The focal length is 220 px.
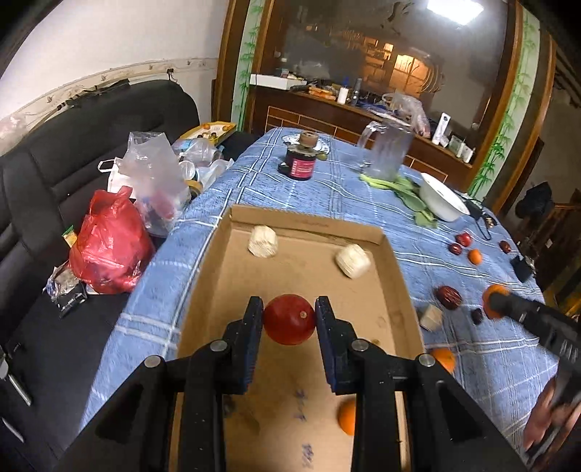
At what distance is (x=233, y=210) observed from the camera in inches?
10.11

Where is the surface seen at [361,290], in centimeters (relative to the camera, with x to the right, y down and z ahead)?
(8.3, 5.4, 24.7)

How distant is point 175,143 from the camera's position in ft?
2.582

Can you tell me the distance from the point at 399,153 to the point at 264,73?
97.2 centimetres

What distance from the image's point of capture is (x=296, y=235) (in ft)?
0.924

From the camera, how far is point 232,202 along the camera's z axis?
306 mm

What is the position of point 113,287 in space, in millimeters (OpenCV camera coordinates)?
(-458, 110, 441)

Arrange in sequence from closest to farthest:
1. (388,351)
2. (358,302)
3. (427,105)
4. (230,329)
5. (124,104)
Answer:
(230,329)
(388,351)
(358,302)
(124,104)
(427,105)

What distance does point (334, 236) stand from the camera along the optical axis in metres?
0.285

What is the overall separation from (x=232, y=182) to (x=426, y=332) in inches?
13.60

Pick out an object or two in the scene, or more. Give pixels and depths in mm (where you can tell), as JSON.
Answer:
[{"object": "blue checked tablecloth", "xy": [326, 189], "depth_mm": 373}, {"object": "red tomato", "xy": [288, 318], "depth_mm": 105}, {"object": "white bowl", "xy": [441, 198], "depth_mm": 378}, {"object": "glass jug", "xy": [386, 155]}, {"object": "cardboard tray", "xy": [315, 302]}, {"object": "jar", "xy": [301, 163], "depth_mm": 380}]

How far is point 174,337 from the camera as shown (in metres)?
0.160

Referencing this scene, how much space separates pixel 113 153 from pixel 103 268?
526 millimetres

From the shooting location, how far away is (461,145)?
72.4cm

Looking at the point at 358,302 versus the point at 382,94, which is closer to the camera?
the point at 358,302

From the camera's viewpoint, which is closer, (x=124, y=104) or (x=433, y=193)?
(x=433, y=193)

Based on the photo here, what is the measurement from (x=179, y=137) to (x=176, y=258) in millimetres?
989

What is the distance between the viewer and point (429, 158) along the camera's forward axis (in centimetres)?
83.0
